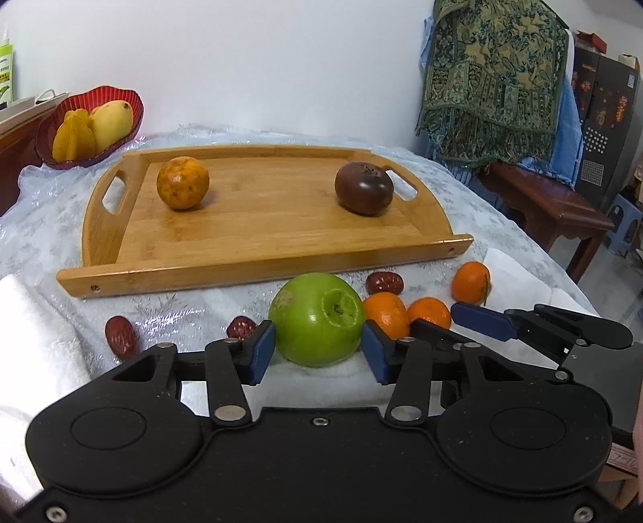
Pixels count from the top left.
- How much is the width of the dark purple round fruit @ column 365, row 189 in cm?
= 6.3
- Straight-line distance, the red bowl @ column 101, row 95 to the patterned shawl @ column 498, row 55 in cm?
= 98.7
